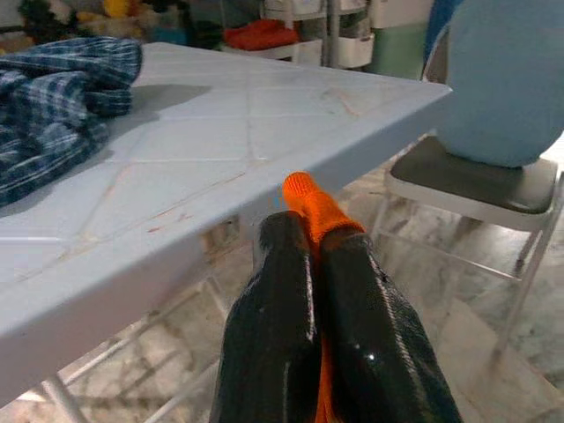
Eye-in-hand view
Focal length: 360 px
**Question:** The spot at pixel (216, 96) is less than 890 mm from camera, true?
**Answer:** yep

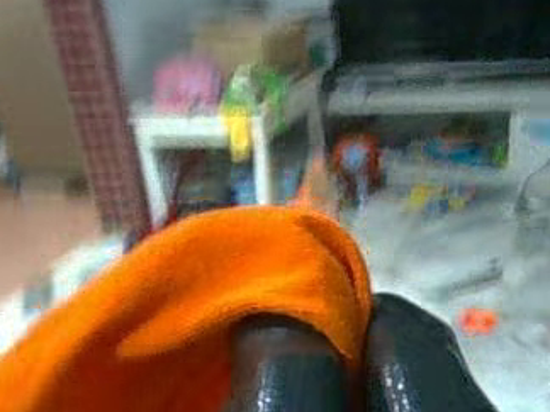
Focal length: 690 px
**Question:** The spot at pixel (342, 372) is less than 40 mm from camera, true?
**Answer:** nope

